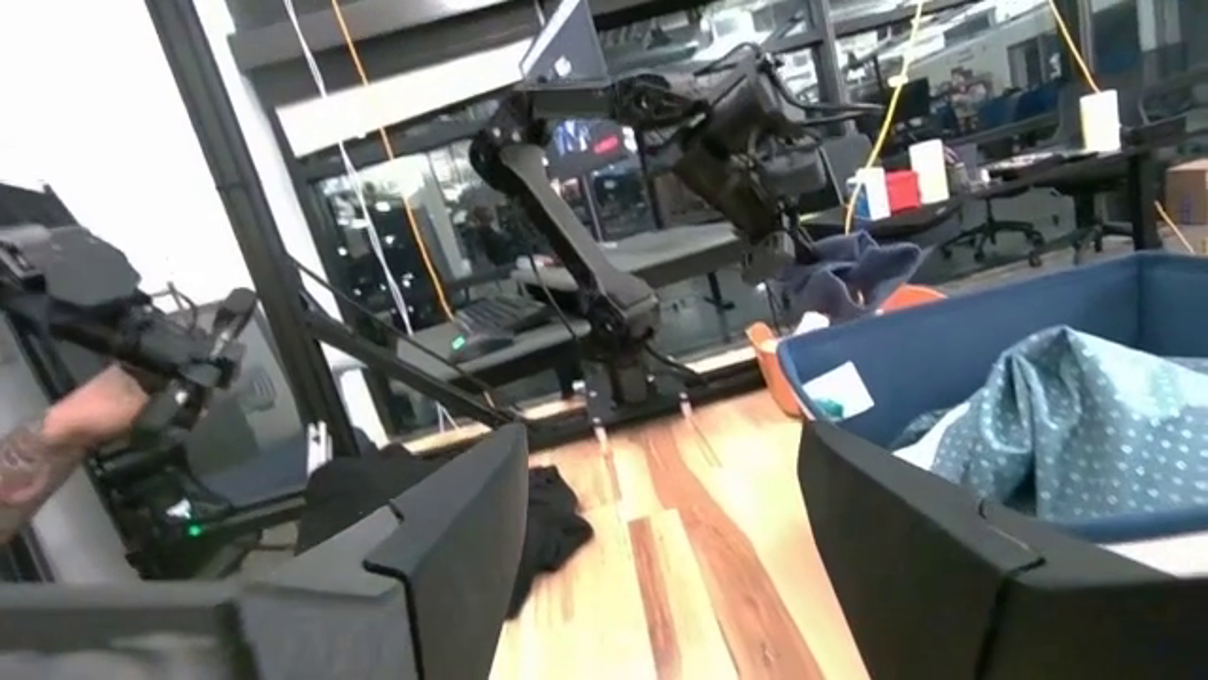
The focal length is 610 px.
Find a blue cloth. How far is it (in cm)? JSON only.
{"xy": [840, 286], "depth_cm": 63.1}
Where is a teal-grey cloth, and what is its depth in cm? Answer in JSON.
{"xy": [1076, 444], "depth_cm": 29.2}
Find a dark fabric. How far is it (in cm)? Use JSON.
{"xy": [353, 484], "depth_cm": 60.1}
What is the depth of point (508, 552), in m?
0.090
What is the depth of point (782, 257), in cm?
59.9
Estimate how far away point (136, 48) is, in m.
2.815
